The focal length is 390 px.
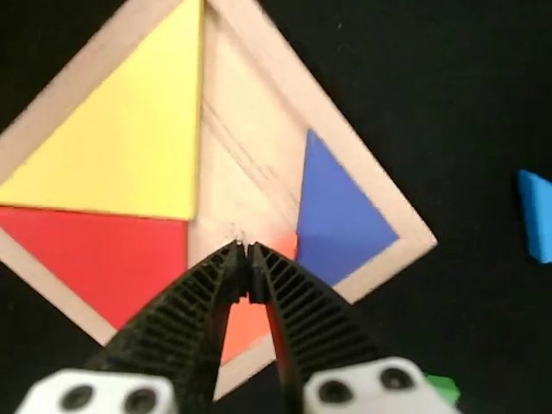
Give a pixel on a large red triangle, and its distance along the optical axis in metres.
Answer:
[103,259], 0.132 metres

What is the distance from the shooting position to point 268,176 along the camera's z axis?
0.422 ft

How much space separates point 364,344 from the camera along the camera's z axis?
8.6cm

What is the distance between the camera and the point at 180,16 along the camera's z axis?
0.355ft

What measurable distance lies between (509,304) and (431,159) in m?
0.067

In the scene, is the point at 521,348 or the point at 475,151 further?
the point at 521,348

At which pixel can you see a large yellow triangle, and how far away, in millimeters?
[128,147], 119 millimeters

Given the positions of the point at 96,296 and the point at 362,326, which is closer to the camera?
the point at 362,326

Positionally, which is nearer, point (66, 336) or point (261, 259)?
point (261, 259)

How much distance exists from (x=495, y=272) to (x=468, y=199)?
0.032m

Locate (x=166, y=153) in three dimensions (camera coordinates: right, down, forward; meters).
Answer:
(-0.037, -0.016, 0.120)

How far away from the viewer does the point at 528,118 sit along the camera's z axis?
0.412 ft

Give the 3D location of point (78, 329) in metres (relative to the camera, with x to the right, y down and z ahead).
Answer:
(-0.078, 0.046, 0.147)

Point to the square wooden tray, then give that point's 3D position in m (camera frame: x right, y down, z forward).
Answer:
(246,156), at (-0.013, -0.017, 0.126)

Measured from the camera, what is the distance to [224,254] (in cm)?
12.2

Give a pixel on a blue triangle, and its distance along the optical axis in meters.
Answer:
(332, 211), 0.129 meters

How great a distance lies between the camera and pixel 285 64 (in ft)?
0.378

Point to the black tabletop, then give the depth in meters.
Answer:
[448, 78], 0.121 meters

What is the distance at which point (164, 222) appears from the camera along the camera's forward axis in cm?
12.8

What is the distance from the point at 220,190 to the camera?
0.426ft

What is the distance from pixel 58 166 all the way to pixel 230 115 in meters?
0.056
